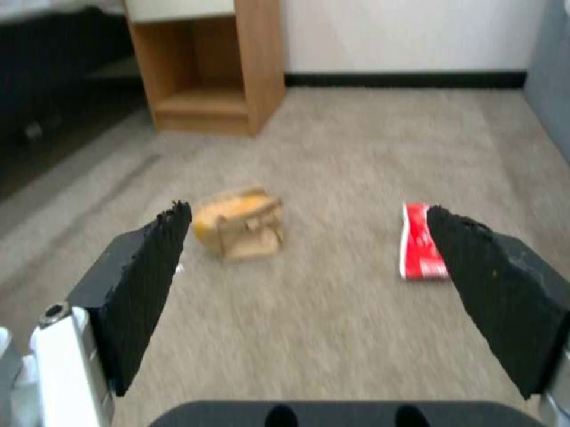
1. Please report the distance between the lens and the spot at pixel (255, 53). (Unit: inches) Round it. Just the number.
36
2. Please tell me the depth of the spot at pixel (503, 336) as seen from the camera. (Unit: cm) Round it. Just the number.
9
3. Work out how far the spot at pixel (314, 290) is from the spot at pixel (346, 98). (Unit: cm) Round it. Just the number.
75
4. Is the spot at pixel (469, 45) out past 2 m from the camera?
no
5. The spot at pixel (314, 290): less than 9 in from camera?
no
